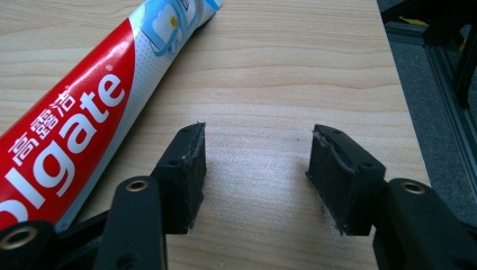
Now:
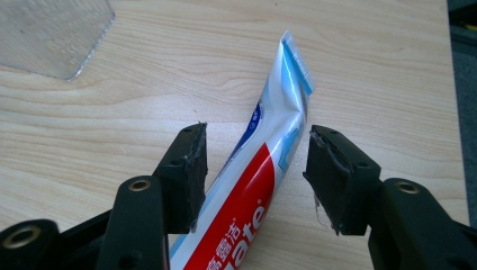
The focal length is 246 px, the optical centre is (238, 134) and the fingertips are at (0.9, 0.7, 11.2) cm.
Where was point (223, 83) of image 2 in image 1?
[117, 11]
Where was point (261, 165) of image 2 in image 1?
[119, 42]
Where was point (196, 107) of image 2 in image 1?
[83, 35]
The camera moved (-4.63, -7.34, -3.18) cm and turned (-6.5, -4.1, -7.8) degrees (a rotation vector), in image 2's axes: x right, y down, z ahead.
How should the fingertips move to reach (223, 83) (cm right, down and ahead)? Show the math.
Match in image 1: (117, 11)
Lens distortion: small
Corrected for the turn = (117, 11) rotated by (6.5, 4.1, 7.8) degrees = (151, -37)
Disparity in y = -37 - 83 = -120 px
Pixels from centre = -37 - 134 = -171 px
Depth = (focal length * move down - pixels from centre * move ahead) / disparity = (246 * (-7.34) - (-171) * (-3.18)) / (-120) = (-1805.64 - 543.78) / (-120) = -2349.42 / (-120) = 19.6 cm
Right of the camera = (x - centre x) * depth / focal length = (223 - 238) * 19.6 / 246 = -1.2 cm
Down from the camera = (y - centre y) * depth / focal length = (83 - 134) * 19.6 / 246 = -4.1 cm
From the fingertips = (right, down, depth) - fingertips = (-1.2, -4.1, 19.6) - (0.9, 0.7, 11.2) = (-2.1, -4.8, 8.4) cm
Between the fingers? no
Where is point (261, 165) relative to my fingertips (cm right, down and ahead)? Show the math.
Match in image 1: (119, 42)
Lens distortion: small
Corrected for the turn = (119, 42) rotated by (6.5, 4.1, 7.8) degrees = (150, -3)
Disparity in y = -3 - 165 = -168 px
Pixels from centre = -3 - 134 = -137 px
Depth = (focal length * move down - pixels from centre * move ahead) / disparity = (246 * (-7.34) - (-137) * (-3.18)) / (-168) = (-1805.64 - 435.66) / (-168) = -2241.3 / (-168) = 13.3 cm
Right of the camera = (x - centre x) * depth / focal length = (261 - 238) * 13.3 / 246 = 1.2 cm
Down from the camera = (y - centre y) * depth / focal length = (165 - 134) * 13.3 / 246 = 1.7 cm
From the fingertips = (right, down, depth) - fingertips = (1.2, 1.7, 13.3) - (0.9, 0.7, 11.2) = (0.3, 1.0, 2.1) cm
Between the fingers? no
